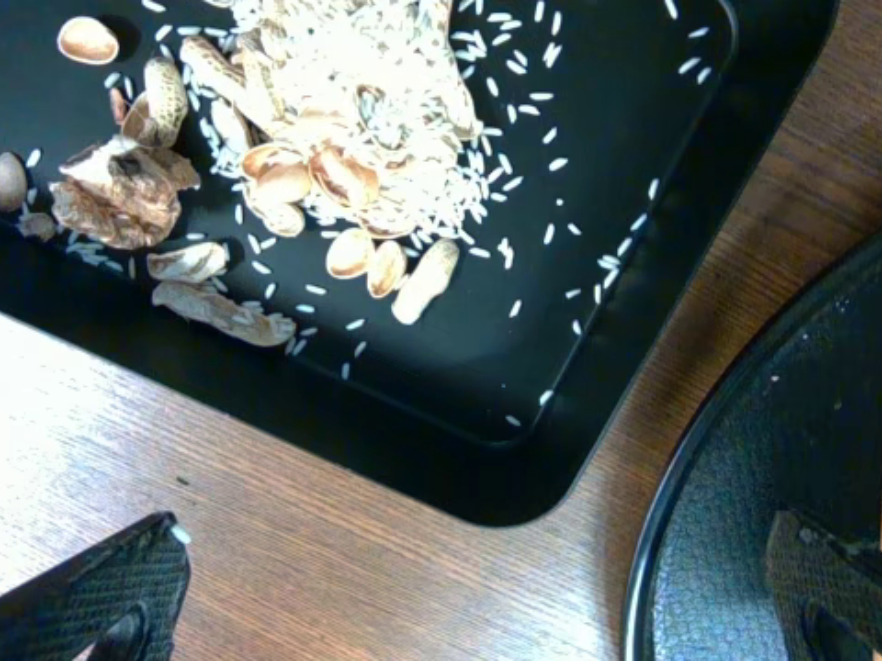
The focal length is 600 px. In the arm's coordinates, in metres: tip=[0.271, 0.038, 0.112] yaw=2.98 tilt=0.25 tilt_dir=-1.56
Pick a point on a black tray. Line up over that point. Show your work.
Black tray: at (408, 423)
Where the gripper would land: (493, 358)
Gap right in the image ≈ -0.030 m
Gap up in the image ≈ -0.024 m
Image right, in the arm's axes = (cos(yaw), sin(yaw)) = (cos(2.98), sin(2.98)) = (-0.987, 0.161)
Image up, in the arm's axes = (-sin(yaw), cos(yaw)) = (-0.161, -0.987)
Move = gap right × image right + gap up × image up = -0.030 × (-0.987, 0.161) + (-0.024) × (-0.161, -0.987) = (0.033, 0.019) m
Target = tip + move = (0.271, 0.038) + (0.033, 0.019) = (0.304, 0.057) m
Distance to move = √(0.033² + 0.019²) = 0.038 m
Lined up to begin with (within 0.02 m)? 0.038 ≥ 0.02, so no
